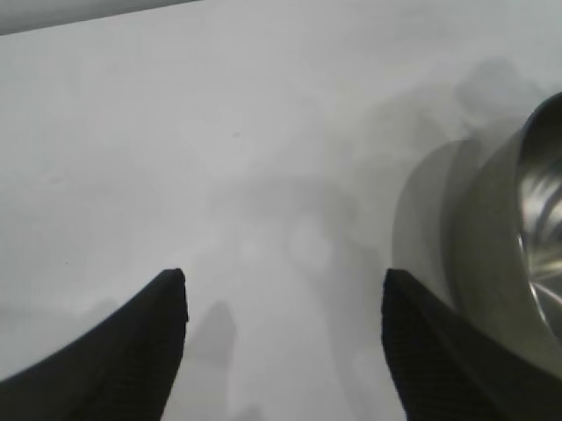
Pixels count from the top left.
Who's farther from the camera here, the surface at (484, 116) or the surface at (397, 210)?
the surface at (484, 116)
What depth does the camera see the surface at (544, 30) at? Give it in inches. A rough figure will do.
approximately 20 in
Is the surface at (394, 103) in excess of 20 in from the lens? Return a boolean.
false
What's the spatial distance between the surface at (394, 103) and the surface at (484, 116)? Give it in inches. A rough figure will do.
approximately 4 in
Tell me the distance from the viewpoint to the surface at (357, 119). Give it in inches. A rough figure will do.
approximately 14 in
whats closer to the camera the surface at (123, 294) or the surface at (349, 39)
the surface at (123, 294)
